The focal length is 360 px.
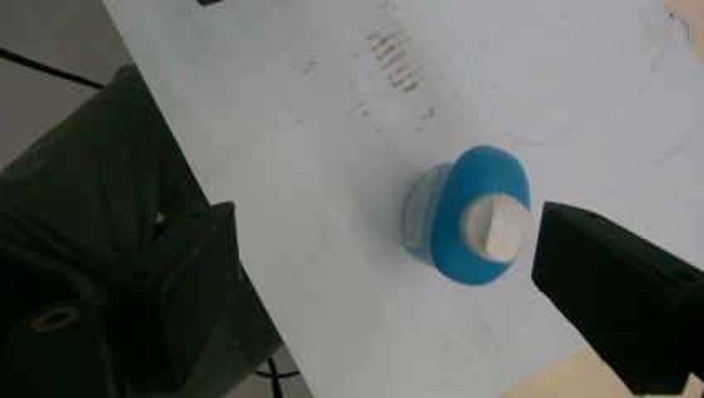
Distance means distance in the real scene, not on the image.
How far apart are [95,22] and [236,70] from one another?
102.9 cm

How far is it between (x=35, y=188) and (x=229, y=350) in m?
0.32

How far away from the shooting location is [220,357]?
0.48 meters

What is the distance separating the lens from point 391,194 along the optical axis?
14.43 inches

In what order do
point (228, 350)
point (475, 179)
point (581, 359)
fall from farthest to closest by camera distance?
1. point (228, 350)
2. point (581, 359)
3. point (475, 179)

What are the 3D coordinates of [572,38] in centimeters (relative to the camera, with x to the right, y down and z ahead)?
(22.6, -16.4, 36.7)

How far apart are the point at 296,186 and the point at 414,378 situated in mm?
228

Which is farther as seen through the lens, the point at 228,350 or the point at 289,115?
the point at 228,350

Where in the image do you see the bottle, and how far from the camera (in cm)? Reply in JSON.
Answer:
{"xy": [469, 218], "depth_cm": 17.7}

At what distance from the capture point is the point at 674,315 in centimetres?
6.1

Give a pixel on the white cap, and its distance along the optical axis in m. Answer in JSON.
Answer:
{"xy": [497, 229], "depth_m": 0.167}

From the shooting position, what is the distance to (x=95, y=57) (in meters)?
1.07

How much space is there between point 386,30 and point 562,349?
14.52 inches

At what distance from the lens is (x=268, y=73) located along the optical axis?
0.37 metres

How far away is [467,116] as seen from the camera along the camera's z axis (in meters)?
0.37

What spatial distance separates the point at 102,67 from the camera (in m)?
1.07

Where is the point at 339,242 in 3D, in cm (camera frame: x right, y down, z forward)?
(-1.2, 4.5, 36.6)

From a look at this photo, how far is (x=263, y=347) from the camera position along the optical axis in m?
0.50

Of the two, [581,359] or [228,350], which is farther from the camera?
[228,350]
